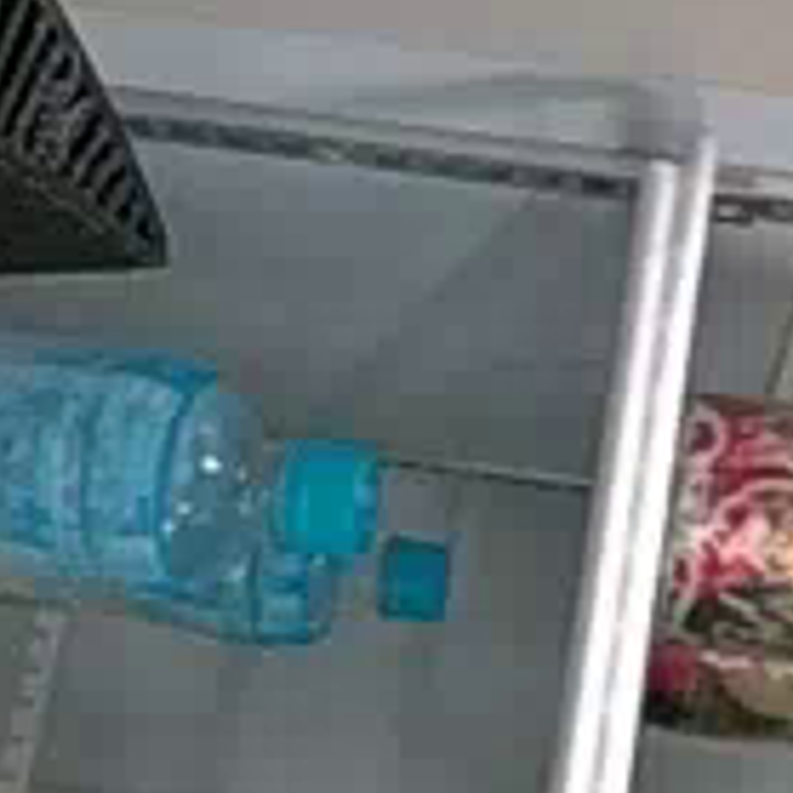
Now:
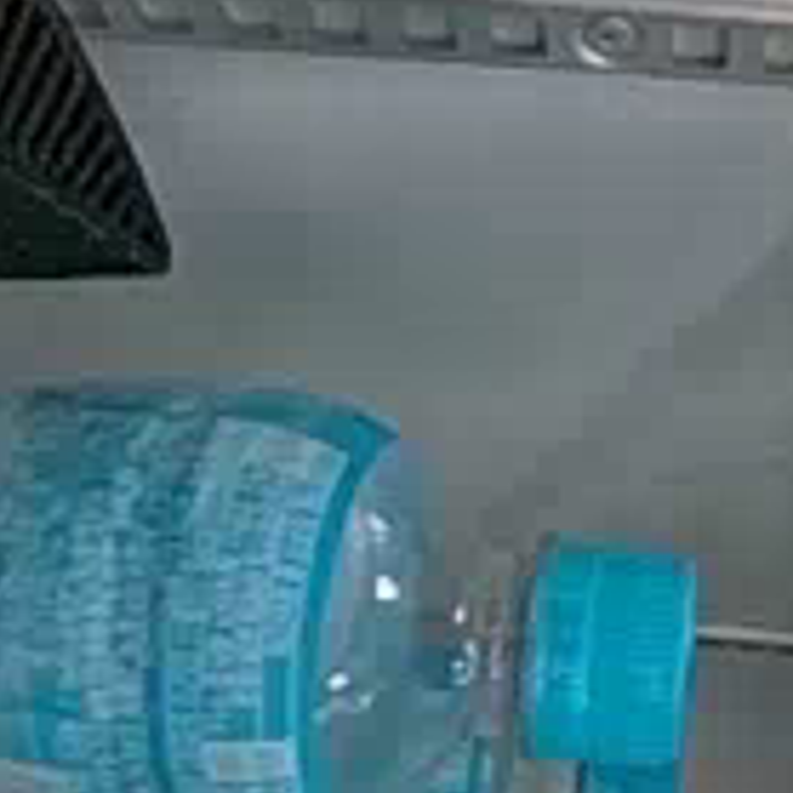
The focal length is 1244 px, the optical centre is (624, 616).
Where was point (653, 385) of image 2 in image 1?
[428, 317]
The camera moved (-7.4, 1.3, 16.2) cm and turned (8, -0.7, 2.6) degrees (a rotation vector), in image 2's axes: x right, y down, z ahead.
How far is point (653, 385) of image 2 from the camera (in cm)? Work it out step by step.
In image 1: (428, 317)
Lens distortion: small
With the camera's turn undone = (428, 317) rotated by (-8, 0.7, -2.6) degrees = (439, 505)
Disparity in x = 439 − 653 = -214 px
Pixels from centre = 439 − 624 = -185 px
Depth = (focal length × move right − pixels from centre × move ahead) / disparity = (1244 × (-7.4) − (-185) × 16.2) / (-214) = (-9205.6 − (-2997)) / (-214) = -6208.6 / (-214) = 29.0 cm
